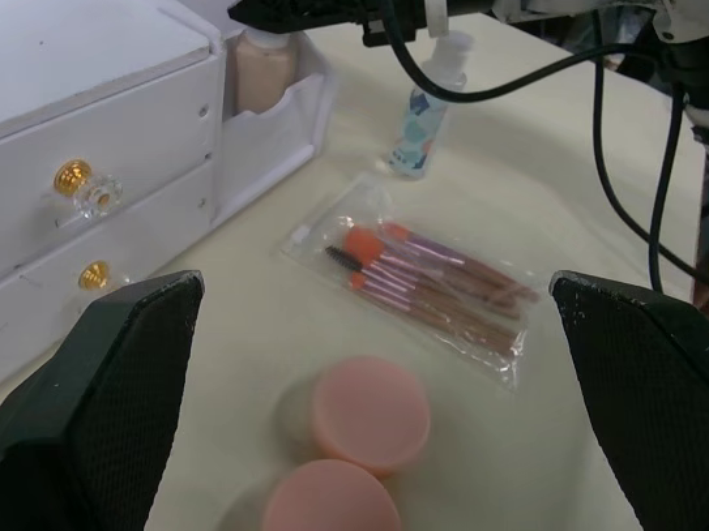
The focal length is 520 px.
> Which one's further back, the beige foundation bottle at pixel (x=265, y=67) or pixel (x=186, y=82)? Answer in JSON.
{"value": "beige foundation bottle at pixel (x=265, y=67)"}
